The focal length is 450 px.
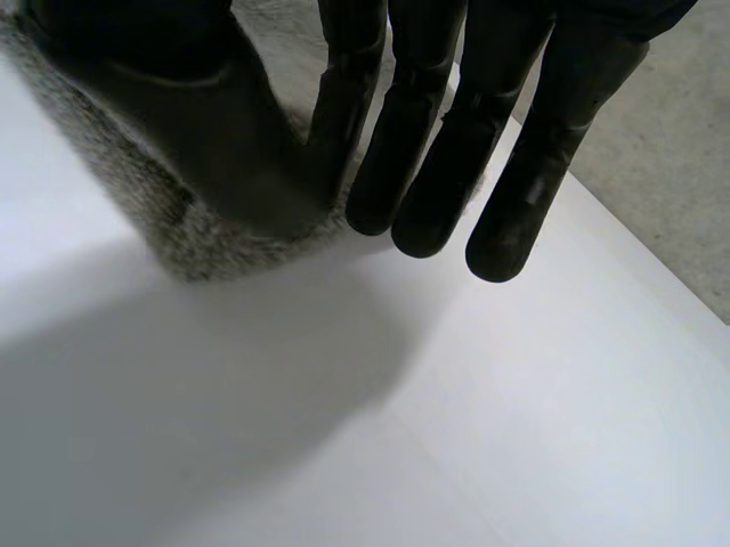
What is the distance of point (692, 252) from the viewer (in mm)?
545

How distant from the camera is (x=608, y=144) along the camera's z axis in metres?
0.561

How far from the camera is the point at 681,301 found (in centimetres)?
48.0

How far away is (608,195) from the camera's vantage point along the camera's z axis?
0.578 metres

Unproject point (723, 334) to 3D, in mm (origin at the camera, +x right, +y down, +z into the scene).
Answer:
(396, 71, 485)

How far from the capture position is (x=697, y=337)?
1.390ft

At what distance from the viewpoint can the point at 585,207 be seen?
0.518 metres

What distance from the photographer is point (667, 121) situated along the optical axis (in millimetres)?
522

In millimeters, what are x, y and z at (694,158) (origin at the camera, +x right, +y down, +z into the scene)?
(388, -129, 518)

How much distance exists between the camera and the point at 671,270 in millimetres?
564

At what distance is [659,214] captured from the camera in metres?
0.553

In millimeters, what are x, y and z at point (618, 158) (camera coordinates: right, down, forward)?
(323, -139, 559)

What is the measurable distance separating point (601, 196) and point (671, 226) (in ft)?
0.286
